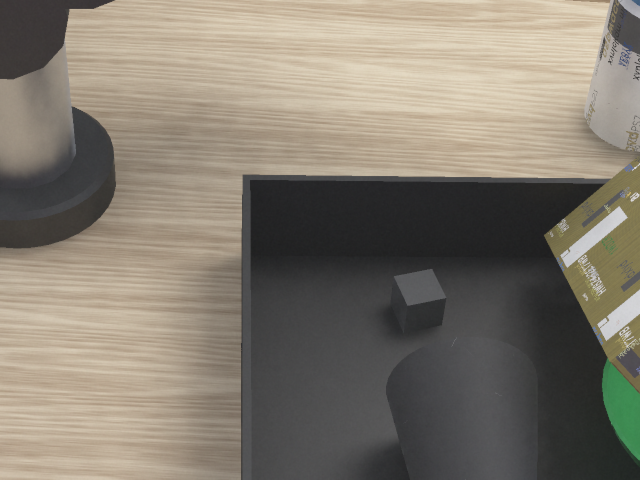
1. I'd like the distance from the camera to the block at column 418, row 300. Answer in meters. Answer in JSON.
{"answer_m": 0.919}
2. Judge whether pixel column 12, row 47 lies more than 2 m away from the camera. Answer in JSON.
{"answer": false}
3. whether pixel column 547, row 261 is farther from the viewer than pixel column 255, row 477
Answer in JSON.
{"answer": true}
